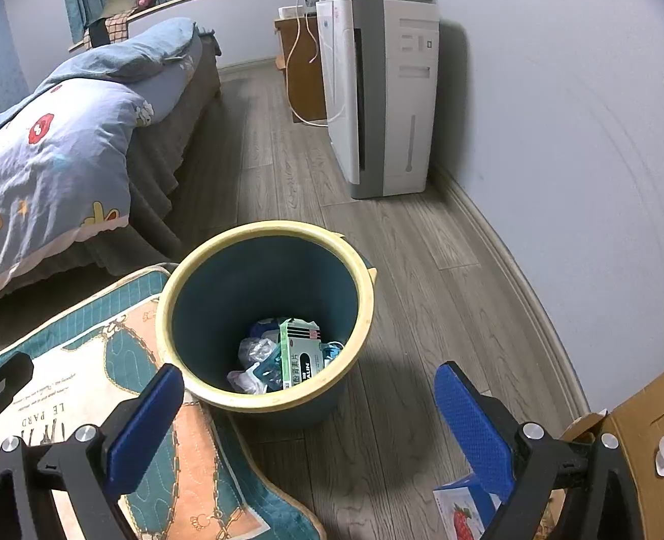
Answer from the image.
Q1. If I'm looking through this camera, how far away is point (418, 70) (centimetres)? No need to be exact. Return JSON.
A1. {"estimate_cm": 62}

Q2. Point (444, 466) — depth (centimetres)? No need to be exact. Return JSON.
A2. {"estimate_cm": 43}

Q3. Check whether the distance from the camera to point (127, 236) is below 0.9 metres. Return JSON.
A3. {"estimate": true}

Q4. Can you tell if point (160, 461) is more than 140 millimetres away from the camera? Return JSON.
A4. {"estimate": true}

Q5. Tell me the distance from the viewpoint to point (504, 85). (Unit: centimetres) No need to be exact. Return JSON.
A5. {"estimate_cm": 48}

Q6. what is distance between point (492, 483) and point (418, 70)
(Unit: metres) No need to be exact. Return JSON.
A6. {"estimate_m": 0.80}

